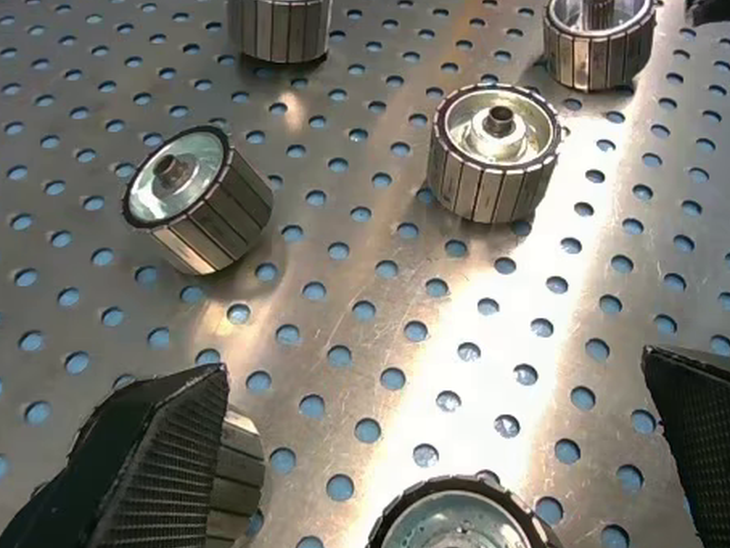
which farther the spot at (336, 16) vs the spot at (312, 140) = spot at (336, 16)
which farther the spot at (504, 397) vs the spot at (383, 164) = spot at (383, 164)
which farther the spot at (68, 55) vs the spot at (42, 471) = spot at (68, 55)
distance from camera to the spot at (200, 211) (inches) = 6.5
